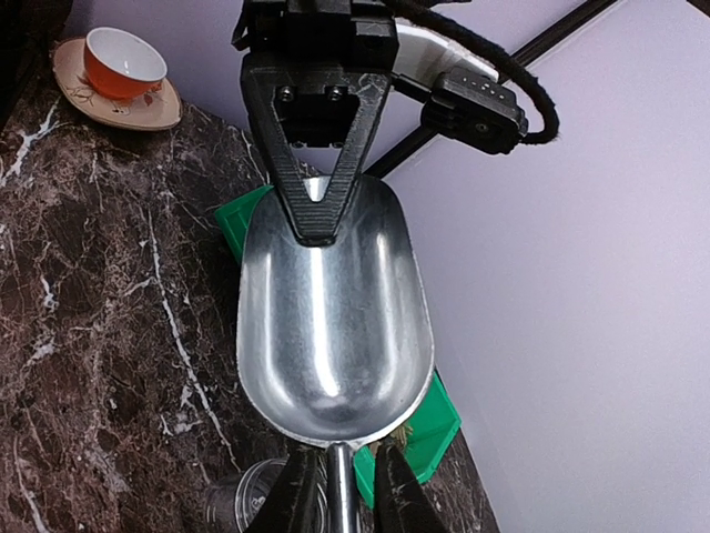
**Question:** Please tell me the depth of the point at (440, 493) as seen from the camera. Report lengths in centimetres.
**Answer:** I'd say 46.7 cm.

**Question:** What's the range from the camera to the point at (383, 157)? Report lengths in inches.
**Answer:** I'd estimate 34.8 in.

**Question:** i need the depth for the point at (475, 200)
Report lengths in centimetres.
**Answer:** Roughly 73.9 cm.

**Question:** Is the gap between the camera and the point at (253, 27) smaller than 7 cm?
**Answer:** No

